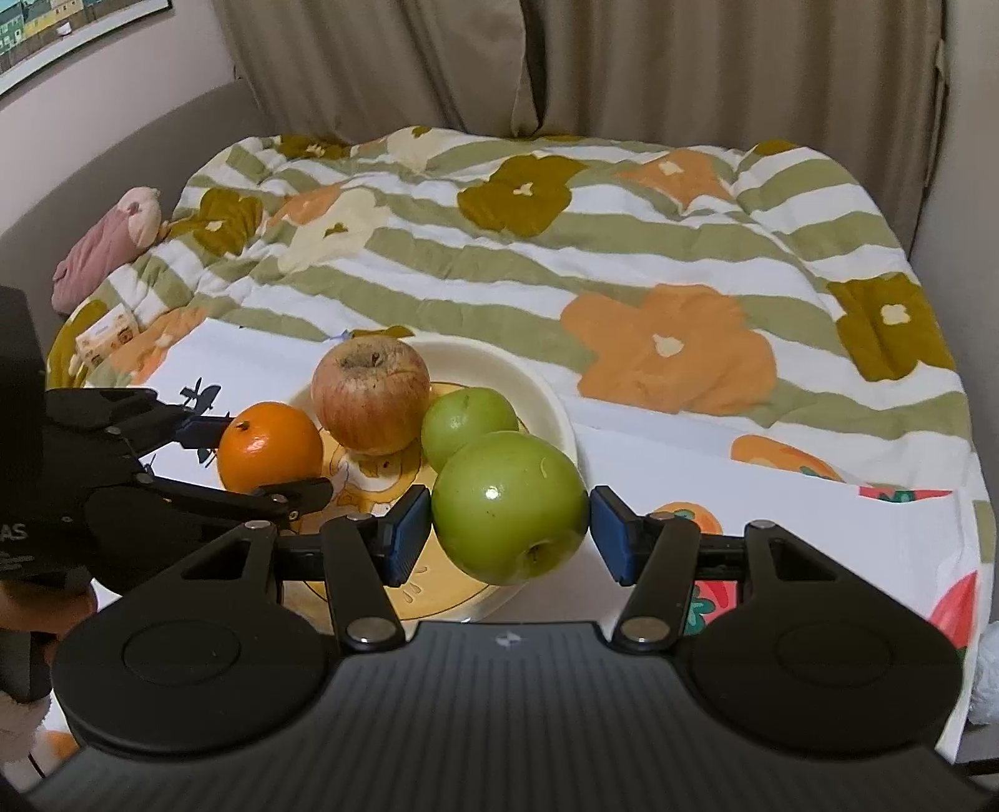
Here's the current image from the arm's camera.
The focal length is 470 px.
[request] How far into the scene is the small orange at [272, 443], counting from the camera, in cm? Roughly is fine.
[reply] Approximately 20 cm
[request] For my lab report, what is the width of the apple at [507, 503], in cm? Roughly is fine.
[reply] Approximately 5 cm
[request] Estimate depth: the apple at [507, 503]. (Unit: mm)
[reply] Approximately 120 mm
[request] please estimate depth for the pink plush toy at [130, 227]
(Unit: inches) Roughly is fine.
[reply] Approximately 32 in
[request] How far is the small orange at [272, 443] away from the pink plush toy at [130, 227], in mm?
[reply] Approximately 1085 mm
